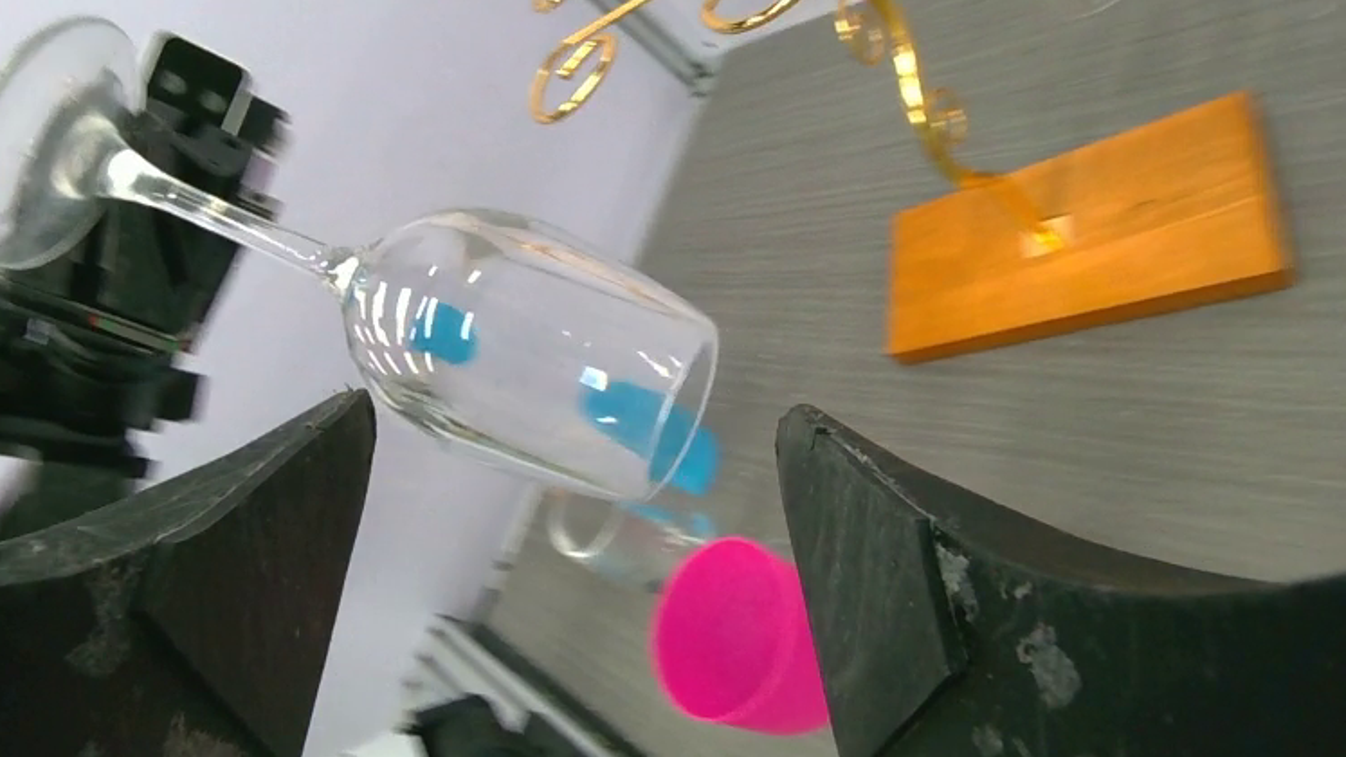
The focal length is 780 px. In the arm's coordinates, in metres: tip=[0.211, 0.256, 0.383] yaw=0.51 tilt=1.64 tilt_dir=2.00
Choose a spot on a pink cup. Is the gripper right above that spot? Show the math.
Pink cup: at (732, 647)
Where the gripper would land: below the picture
Error right in the picture ≈ -0.161 m
Error up in the picture ≈ 0.075 m
Picture right, in the arm's axes = (cos(yaw), sin(yaw)) = (cos(0.51), sin(0.51)) = (0.873, 0.488)
Picture up, in the arm's axes = (-sin(yaw), cos(yaw)) = (-0.488, 0.873)
Move = error right × picture right + error up × picture up = -0.161 × (0.873, 0.488) + 0.075 × (-0.488, 0.873) = (-0.177, -0.013) m
Goal = tip + move = (0.211, 0.256) + (-0.177, -0.013) = (0.034, 0.243) m
Distance to move = √((-0.177)² + (-0.013)²) = 0.177 m
Lined up (within 0.02 m)? 0.177 ≥ 0.02, so no
